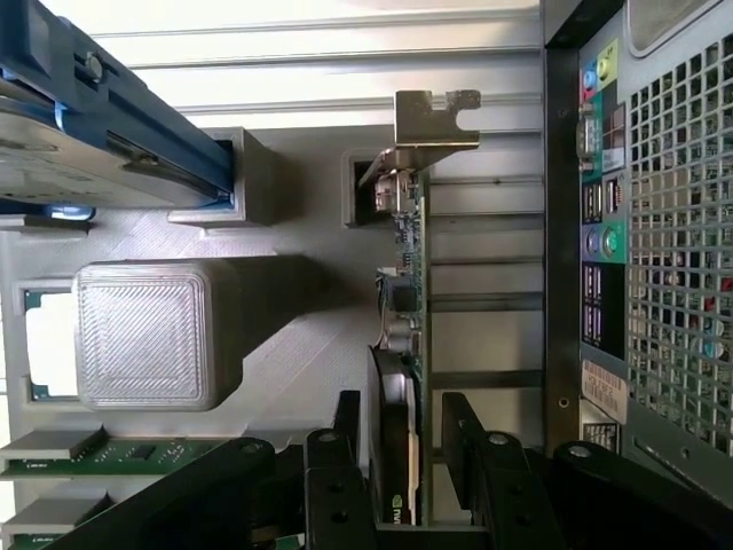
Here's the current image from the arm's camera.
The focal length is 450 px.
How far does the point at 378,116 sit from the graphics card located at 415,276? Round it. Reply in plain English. 11 centimeters
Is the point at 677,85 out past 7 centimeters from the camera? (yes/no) yes
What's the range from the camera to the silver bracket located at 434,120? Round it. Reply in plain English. 10 centimeters from the camera.
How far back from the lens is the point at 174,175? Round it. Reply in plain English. Approximately 15 centimeters.
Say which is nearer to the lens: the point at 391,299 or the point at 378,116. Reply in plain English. The nearer one is the point at 391,299.
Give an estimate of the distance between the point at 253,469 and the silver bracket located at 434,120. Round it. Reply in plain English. I'd say 8 centimeters.
